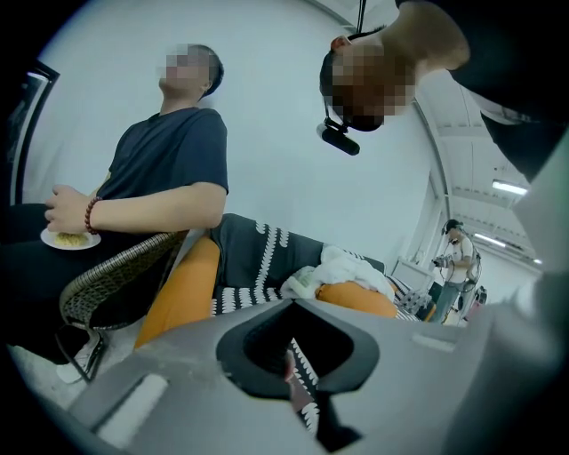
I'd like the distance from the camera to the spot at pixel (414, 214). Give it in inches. 54.6 in
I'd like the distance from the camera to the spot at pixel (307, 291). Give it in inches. 22.2 in
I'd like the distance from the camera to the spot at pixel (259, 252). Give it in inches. 23.3 in
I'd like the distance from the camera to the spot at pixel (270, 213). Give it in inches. 25.7 in
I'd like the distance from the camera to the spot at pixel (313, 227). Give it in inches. 30.4 in
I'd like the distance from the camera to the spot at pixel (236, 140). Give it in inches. 20.1 in
